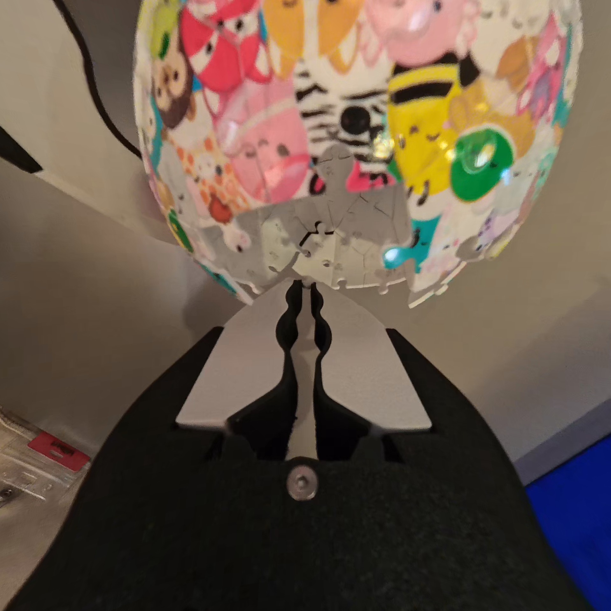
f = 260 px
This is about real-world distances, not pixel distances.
Question: Distance between pixel (276, 315) and pixel (347, 307) please
Answer: 2.9 cm.

Question: Distance between pixel (87, 263) and pixel (124, 383) please
Answer: 11.2 cm.

Question: Distance between pixel (443, 365) and pixel (72, 162) please
Answer: 23.6 cm.

